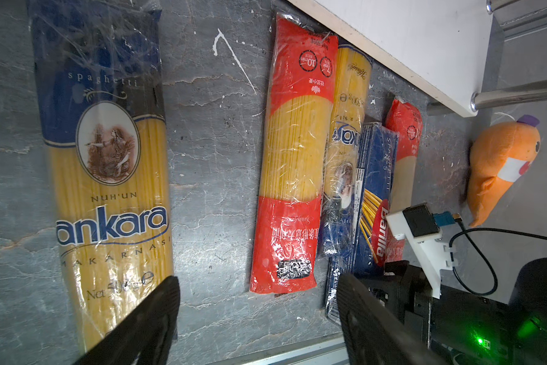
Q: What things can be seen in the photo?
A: Pasta packets, an orange plush toy, a white panel, metal tubes, black gripper parts and a cable
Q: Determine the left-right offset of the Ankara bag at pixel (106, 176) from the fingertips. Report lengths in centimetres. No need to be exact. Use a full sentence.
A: The sideways correction needed to align the end effector with the Ankara bag at pixel (106, 176) is 11 centimetres left.
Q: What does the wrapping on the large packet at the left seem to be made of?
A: Clear, printed plastic
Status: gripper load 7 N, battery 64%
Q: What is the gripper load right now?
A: 7 N
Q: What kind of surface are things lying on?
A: A dark grey, marble-patterned surface
